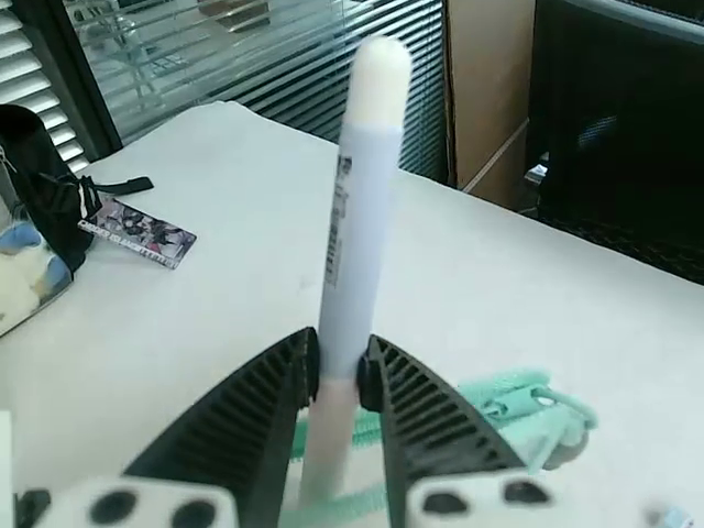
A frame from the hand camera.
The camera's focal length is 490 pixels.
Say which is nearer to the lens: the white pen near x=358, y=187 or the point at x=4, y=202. The white pen near x=358, y=187
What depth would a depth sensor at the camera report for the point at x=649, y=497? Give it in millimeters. 316mm
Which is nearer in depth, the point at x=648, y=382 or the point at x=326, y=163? The point at x=648, y=382
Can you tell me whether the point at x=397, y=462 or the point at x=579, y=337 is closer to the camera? The point at x=397, y=462
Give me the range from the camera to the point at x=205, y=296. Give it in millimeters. 461mm
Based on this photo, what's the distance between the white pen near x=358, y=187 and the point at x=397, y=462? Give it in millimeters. 60mm
